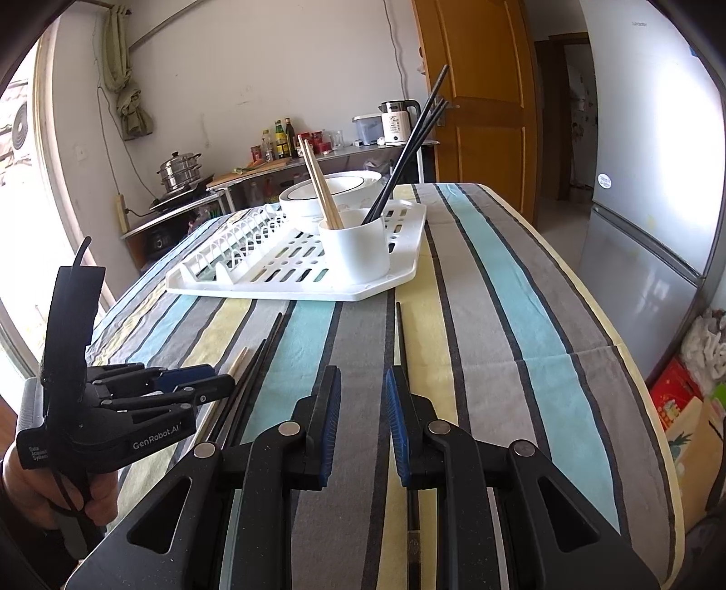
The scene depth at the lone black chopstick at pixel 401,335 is 23 cm.
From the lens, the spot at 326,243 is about 27 cm away.
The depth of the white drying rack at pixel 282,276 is 33 cm.
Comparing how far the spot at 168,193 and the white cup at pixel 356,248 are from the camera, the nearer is the white cup at pixel 356,248.
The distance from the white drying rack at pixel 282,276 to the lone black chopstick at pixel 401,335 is 17 cm.
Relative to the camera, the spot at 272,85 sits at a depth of 127 cm.
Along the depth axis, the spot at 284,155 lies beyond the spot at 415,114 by 35 cm.
